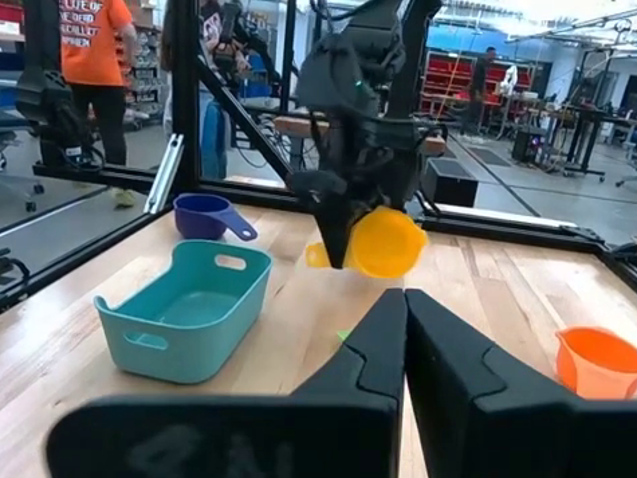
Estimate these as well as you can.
Find the distance between the yellow measuring cup at (384, 241) and the camera. Roughly is fine. Answer: 0.5 m.
Guess how far the surface at (287, 125) is from the lens. Roughly is fine. Answer: 2.0 m.
how far past the surface at (170, 434) is the surface at (537, 66), depth-wise
Roughly is fine. Answer: 4.5 m.
